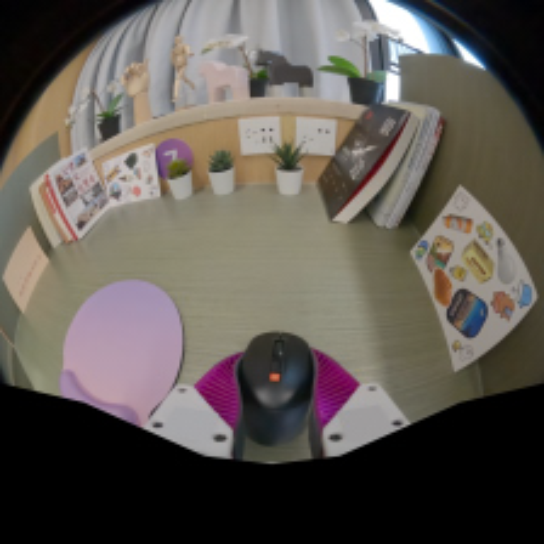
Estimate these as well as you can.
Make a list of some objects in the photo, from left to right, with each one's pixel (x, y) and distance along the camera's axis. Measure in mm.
- purple round card: [125, 343], 201 mm
- sticker sheet: [132, 176], 441 mm
- purple round card: [173, 149], 412 mm
- small potted succulent: [178, 171], 416 mm
- small potted succulent: [222, 173], 407 mm
- white power outlet: [256, 137], 394 mm
- small potted succulent: [290, 176], 395 mm
- white power outlet: [319, 137], 388 mm
- black hardcover book: [372, 137], 282 mm

